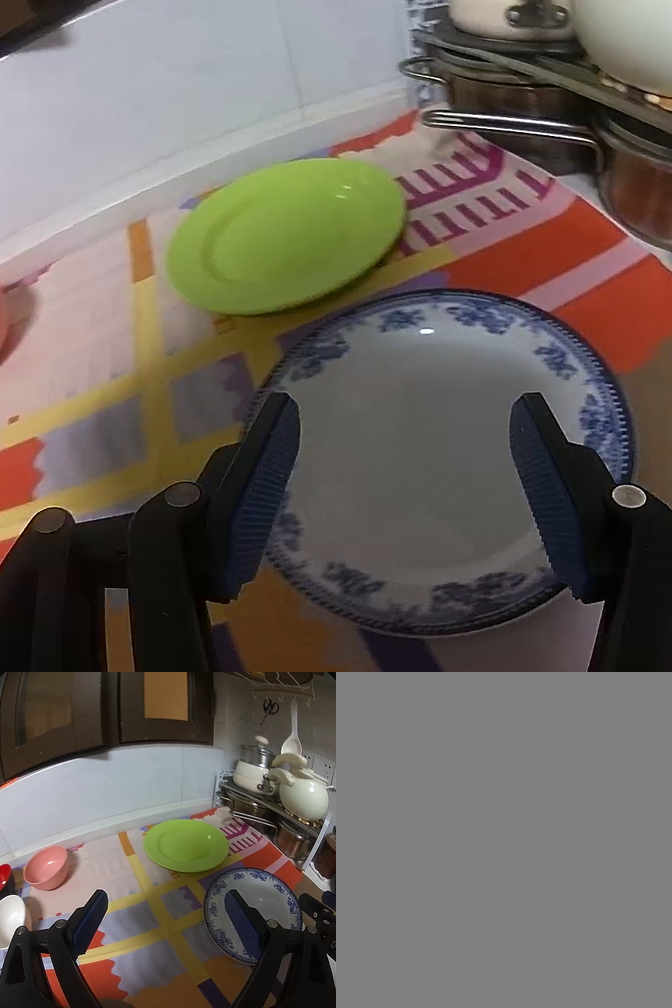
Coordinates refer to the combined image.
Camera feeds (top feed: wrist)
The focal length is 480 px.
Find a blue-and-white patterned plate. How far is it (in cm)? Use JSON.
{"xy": [436, 361], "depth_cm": 29.2}
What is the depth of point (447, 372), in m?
0.286
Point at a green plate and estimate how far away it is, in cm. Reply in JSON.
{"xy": [285, 237], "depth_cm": 41.1}
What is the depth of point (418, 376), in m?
0.286
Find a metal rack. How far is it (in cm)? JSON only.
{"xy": [553, 66], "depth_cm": 33.9}
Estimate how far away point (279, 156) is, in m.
0.504
